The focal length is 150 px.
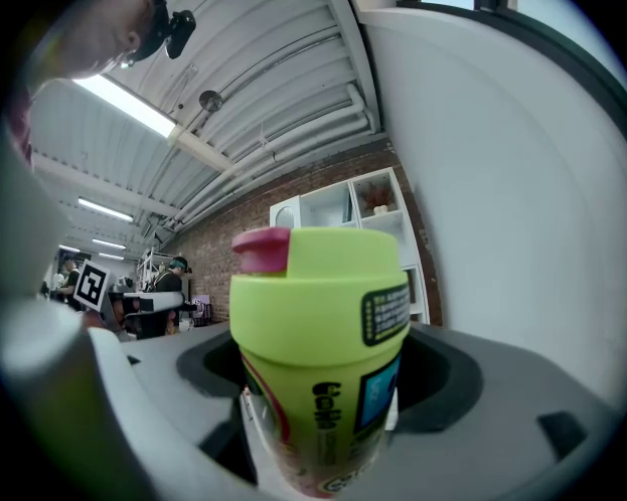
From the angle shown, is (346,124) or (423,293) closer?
(423,293)

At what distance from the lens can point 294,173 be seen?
170.8cm

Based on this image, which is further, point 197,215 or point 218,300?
point 197,215

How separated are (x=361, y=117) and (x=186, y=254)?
12.247 feet

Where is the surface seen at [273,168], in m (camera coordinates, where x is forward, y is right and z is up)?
(1.642, -0.483, 0.973)

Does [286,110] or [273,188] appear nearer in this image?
[286,110]

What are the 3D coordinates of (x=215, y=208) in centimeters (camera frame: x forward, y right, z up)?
(237.4, -172.8, 72.9)

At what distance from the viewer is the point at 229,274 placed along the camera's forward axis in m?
1.874

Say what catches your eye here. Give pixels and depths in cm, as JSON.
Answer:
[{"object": "cup", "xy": [318, 352], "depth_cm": 4.5}]

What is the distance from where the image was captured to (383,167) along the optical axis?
1.239 meters

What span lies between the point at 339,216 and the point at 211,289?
6.916 feet

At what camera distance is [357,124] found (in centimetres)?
108.8

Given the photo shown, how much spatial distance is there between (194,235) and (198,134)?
1982 millimetres

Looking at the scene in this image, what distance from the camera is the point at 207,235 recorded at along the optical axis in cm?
234.5

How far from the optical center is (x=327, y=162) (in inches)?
60.21

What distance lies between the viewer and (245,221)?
1.924 meters

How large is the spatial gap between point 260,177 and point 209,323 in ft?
7.054

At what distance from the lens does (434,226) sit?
0.832 metres
